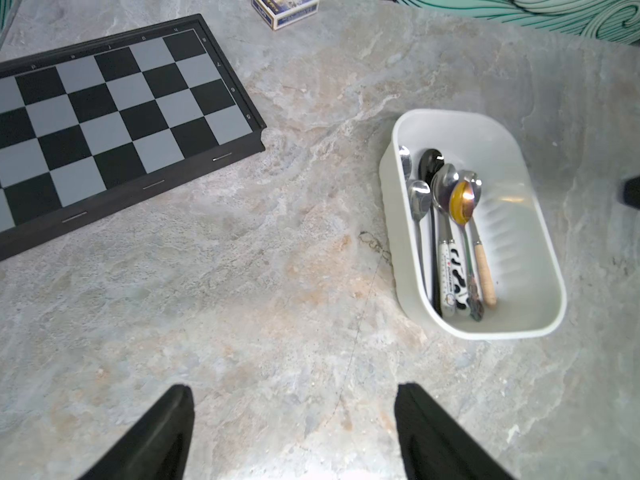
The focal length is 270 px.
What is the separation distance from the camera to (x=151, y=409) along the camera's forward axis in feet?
0.246

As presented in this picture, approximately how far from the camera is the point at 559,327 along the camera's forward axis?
353 millimetres

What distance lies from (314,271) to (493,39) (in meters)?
0.529

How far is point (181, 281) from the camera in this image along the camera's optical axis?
0.897 feet

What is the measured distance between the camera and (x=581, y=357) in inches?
13.63

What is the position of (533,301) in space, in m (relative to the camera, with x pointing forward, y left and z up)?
(0.315, -0.229, -0.062)

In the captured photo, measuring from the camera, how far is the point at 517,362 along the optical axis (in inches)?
12.88

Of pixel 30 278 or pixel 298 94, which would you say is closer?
pixel 30 278

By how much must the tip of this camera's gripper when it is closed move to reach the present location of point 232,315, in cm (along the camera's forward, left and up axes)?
(18.1, 8.5, -2.3)

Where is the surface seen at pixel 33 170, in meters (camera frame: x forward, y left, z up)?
(0.235, 0.278, 0.064)

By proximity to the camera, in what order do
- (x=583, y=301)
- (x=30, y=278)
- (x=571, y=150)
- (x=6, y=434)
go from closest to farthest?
(x=6, y=434) → (x=30, y=278) → (x=583, y=301) → (x=571, y=150)

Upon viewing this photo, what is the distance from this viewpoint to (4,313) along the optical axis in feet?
0.750

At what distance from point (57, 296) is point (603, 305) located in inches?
24.93

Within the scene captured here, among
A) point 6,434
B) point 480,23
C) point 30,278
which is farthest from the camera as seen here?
point 480,23

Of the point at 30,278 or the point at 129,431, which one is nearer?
the point at 129,431

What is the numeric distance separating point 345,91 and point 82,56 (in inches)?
13.00

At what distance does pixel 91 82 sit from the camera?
277 mm

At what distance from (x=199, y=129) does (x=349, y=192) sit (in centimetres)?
19.0

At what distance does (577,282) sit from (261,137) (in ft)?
1.456

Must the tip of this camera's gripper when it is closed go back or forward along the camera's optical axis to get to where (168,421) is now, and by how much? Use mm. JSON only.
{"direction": "back", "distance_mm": 22}

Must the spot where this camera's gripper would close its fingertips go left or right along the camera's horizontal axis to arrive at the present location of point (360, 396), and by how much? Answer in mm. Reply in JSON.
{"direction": "right", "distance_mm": 49}

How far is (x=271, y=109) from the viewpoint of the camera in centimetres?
36.7

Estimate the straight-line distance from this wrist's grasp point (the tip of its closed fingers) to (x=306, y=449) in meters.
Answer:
0.211

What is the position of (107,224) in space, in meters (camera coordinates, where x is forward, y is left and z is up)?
(0.273, 0.233, 0.016)

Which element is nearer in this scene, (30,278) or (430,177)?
(30,278)

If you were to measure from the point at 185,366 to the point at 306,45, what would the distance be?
1.464 ft

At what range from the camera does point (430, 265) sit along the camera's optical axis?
13.51 inches
